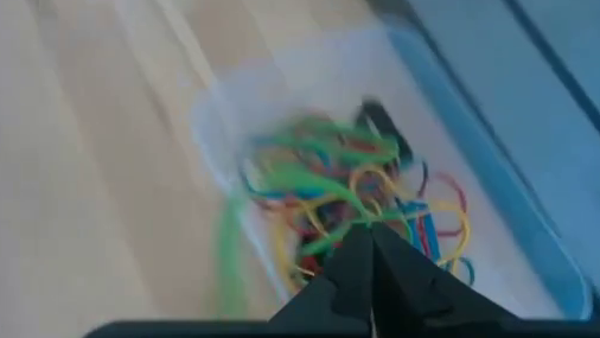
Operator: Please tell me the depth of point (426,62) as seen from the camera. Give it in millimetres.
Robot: 321
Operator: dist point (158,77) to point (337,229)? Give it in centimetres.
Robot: 16.5
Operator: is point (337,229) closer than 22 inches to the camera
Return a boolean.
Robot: true
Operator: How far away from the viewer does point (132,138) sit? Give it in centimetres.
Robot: 26.0
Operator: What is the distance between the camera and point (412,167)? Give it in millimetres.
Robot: 283
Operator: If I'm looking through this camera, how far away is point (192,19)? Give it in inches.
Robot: 11.8
